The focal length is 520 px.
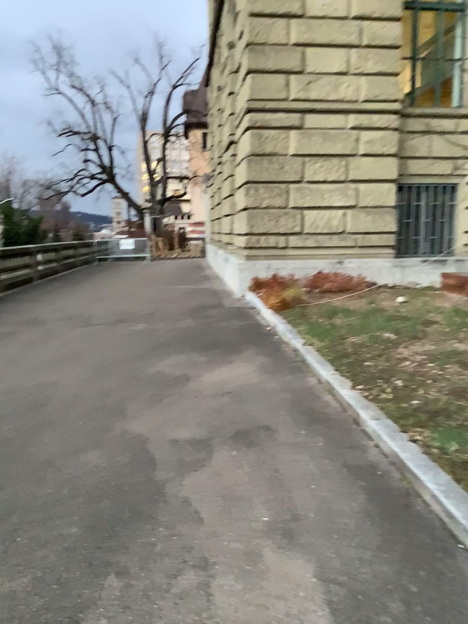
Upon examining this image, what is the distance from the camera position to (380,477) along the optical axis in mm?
2924

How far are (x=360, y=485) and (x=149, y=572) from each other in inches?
49.6

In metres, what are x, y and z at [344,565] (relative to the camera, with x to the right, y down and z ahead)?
(0.47, 1.10, 2.19)

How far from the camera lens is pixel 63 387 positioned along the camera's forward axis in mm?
4508

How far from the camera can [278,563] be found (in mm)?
2215

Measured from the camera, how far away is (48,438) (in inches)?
137

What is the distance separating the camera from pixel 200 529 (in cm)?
245

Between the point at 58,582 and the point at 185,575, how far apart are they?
517 millimetres

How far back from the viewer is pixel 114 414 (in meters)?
3.89

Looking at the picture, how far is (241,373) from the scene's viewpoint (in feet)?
15.8

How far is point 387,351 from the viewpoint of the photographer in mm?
4926

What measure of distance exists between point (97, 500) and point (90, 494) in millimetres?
72

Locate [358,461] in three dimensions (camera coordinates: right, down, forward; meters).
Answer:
(0.76, 0.94, 3.12)

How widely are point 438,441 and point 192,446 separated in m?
1.52

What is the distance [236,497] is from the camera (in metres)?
2.72

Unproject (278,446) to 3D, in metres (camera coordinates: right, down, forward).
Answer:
(0.29, 0.91, 3.32)
